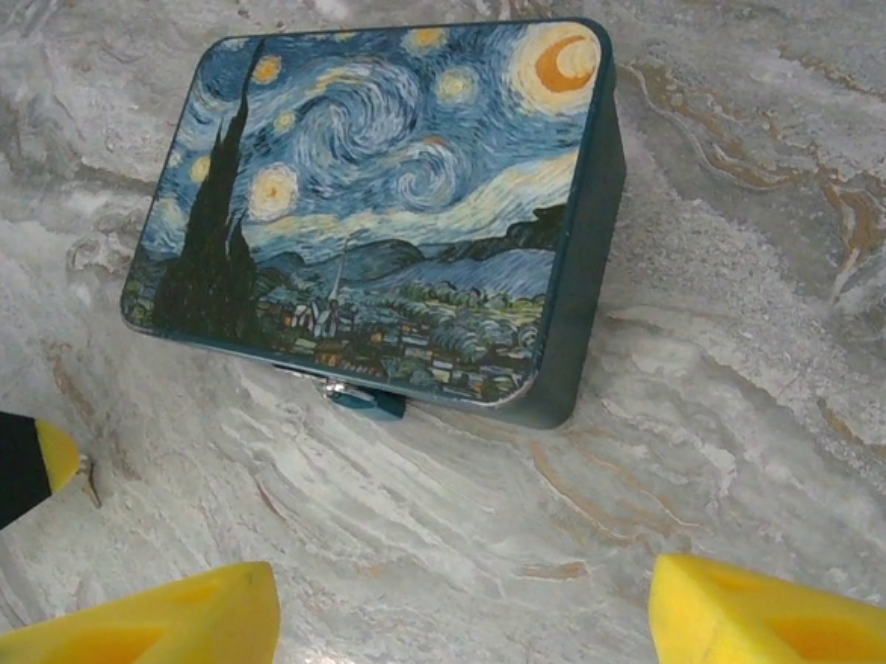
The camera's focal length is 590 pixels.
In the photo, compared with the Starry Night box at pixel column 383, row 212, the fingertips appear lower.
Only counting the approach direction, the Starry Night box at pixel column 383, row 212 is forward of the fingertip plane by 13.1 cm.
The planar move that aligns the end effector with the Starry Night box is 2.6 cm left and 3.1 cm up.
